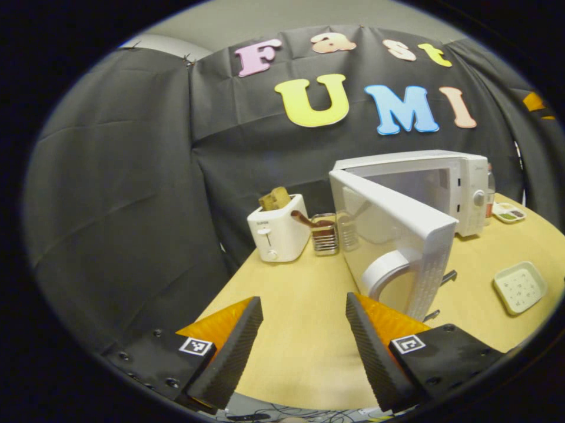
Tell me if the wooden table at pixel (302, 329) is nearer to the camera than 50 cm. Yep
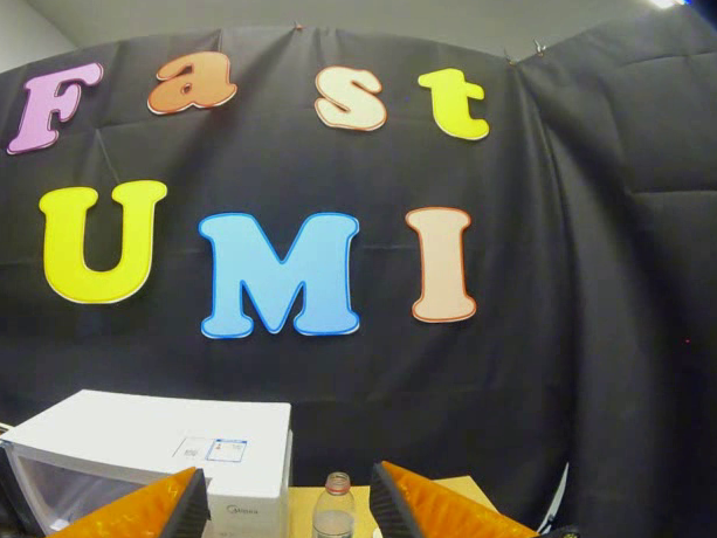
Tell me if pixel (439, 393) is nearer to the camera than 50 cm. Nope
